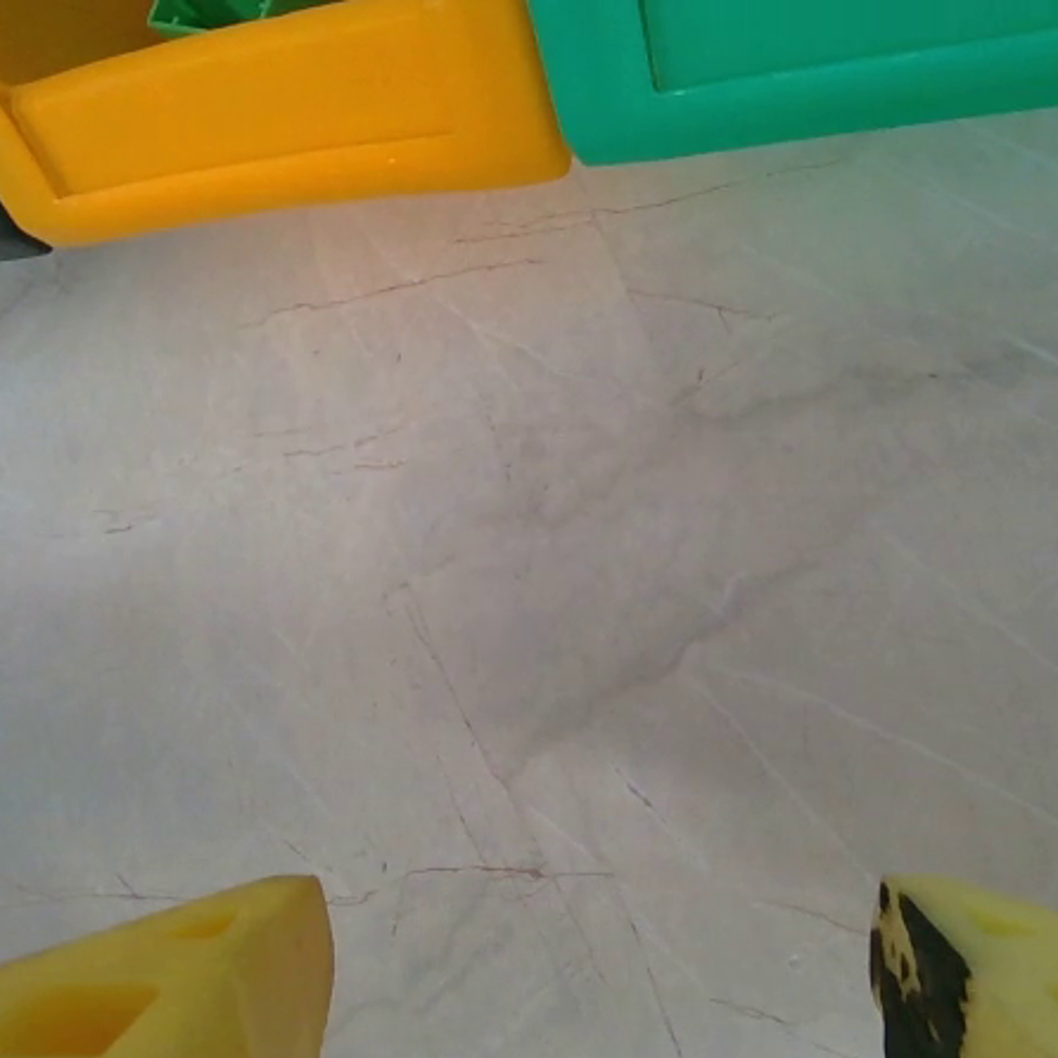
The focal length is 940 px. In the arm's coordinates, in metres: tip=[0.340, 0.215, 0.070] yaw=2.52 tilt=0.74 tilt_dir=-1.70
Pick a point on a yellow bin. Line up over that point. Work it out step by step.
Yellow bin: at (107, 131)
Spot straight below the gripper: (743, 858)
Offset right in the picture ≈ -0.101 m
Offset up in the picture ≈ 0.128 m
Picture right, in the arm's axes = (cos(yaw), sin(yaw)) = (cos(2.52), sin(2.52)) = (-0.813, 0.582)
Picture up, in the arm's axes = (-sin(yaw), cos(yaw)) = (-0.582, -0.813)
Move = offset right * picture right + offset up * picture up = -0.101 * (-0.813, 0.582) + 0.128 * (-0.582, -0.813) = (0.008, -0.163) m
Goal = tip + move = (0.340, 0.215) + (0.008, -0.163) = (0.348, 0.052) m
Length of the move = sqrt(0.008^2 + (-0.163)^2) = 0.163 m
Lined up already (within 0.02 m)? 0.163 >= 0.02, so no
